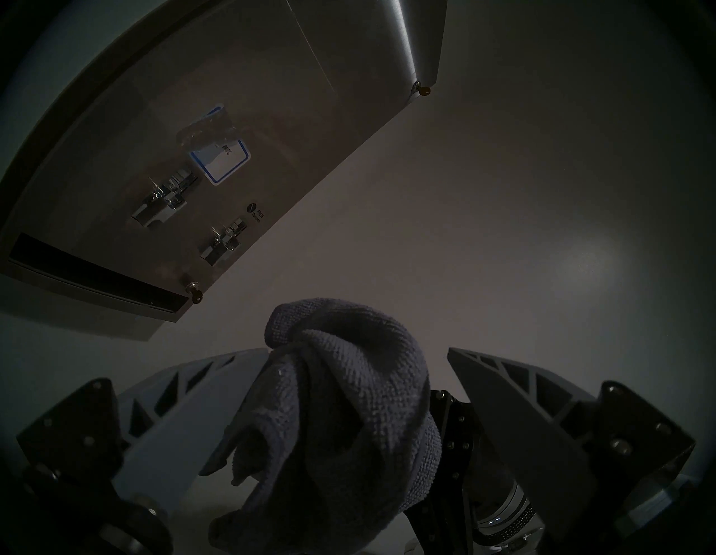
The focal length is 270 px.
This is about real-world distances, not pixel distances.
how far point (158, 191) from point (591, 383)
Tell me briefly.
I get 93.7cm.
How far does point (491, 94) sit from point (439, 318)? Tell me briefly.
About 68.5cm, straight-line.
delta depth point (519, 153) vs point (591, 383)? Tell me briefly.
by 10.8cm
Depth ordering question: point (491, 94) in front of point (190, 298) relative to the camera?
no
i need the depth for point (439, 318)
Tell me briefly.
66.4cm from the camera.
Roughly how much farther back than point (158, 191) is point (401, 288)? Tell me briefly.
Looks like 42.6cm.
